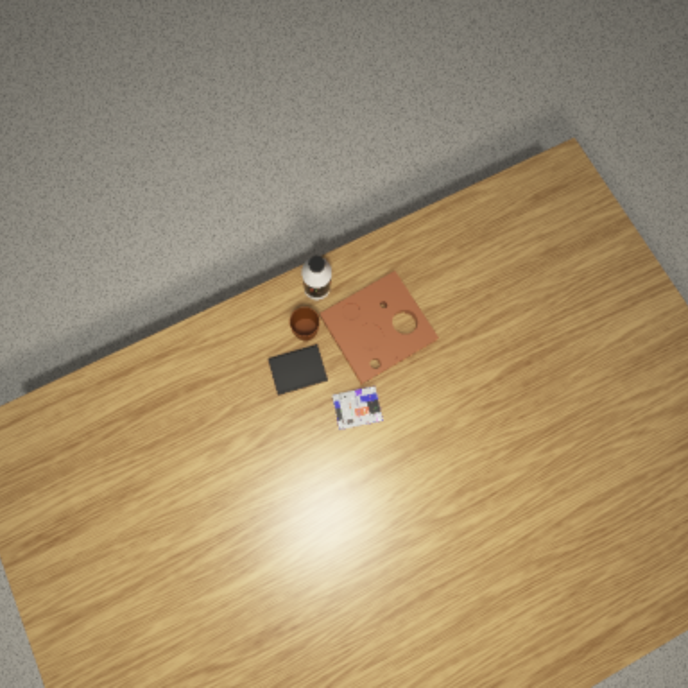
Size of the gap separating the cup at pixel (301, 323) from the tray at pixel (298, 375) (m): 0.012
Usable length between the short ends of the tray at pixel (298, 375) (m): 0.101
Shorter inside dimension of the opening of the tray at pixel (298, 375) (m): 0.073
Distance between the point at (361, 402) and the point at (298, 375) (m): 0.137
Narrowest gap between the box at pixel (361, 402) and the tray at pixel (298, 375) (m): 0.031
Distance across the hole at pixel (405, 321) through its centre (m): 0.051
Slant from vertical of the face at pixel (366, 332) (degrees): 86
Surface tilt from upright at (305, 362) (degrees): 90
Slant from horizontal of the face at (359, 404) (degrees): 0
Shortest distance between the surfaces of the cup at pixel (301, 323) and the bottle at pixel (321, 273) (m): 0.038
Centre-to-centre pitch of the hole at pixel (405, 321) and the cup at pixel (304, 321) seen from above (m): 0.201
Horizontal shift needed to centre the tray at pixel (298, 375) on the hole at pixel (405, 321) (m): 0.235
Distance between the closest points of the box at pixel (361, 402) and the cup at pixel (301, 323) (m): 0.119
